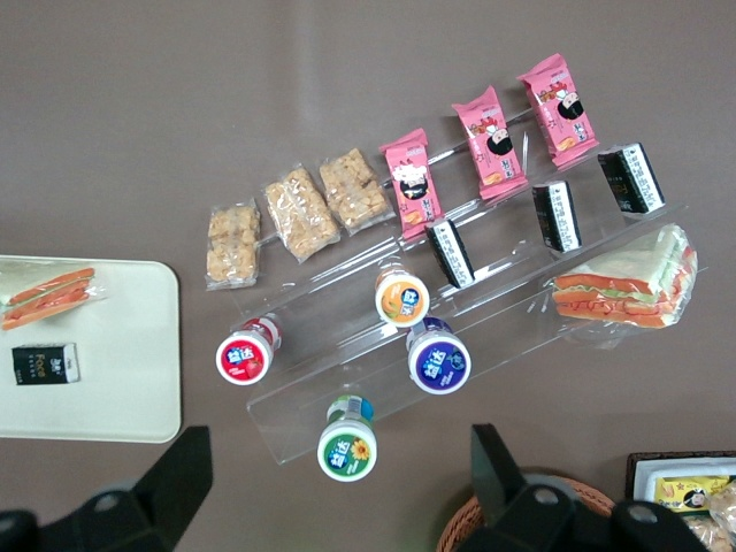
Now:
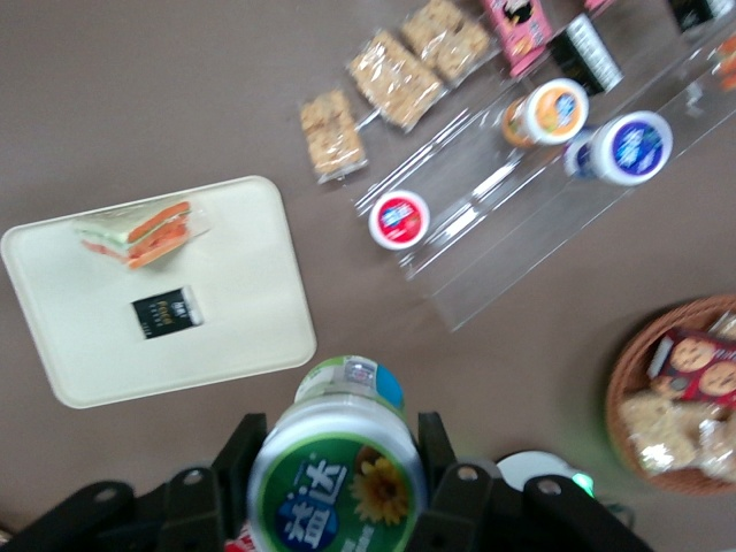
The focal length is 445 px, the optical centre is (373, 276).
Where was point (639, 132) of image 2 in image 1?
[442, 355]
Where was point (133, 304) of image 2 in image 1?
[13, 350]
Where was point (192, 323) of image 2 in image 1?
[66, 381]
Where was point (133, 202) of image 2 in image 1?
[43, 258]
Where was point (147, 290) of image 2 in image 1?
[33, 339]
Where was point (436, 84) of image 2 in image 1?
[331, 230]
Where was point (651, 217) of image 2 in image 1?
[516, 386]
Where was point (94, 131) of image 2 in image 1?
[23, 185]
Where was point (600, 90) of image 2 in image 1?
[456, 284]
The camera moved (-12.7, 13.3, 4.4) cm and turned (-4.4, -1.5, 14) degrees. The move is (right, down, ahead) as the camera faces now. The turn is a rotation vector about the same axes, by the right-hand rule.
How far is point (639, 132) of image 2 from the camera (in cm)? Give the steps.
Match in image 1: (442, 355)
Lens distortion: small
Corrected for the turn = (442, 355) rotated by (4.4, 1.5, -14) degrees = (466, 301)
Parallax in x = 466 - 639 = -173 px
Pixels from centre = 466 - 373 = 93 px
Depth = (focal length · move right - pixels from centre · move ahead) / parallax = (445 · (-12.7) - 93 · 4.4) / (-173) = (-5651.5 - 409.2) / (-173) = -6060.7 / (-173) = 35.0 cm
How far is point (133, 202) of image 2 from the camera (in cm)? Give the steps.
Match in image 1: (43, 258)
Lens distortion: small
Corrected for the turn = (43, 258) rotated by (4.4, 1.5, -14) degrees = (62, 302)
Parallax in y = 302 - 202 = 100 px
Pixels from centre = 302 - 276 = 26 px
Depth = (focal length · move down - pixels from centre · move ahead) / parallax = (445 · 13.3 - 26 · 4.4) / 100 = (5918.5 - 114.4) / 100 = 5804.1 / 100 = 58.0 cm
